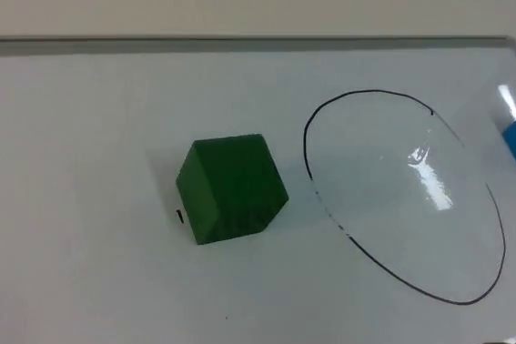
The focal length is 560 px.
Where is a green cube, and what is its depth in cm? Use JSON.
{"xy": [231, 188], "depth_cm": 33.6}
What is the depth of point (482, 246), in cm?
48.2
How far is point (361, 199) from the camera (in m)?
0.45
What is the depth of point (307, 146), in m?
0.45
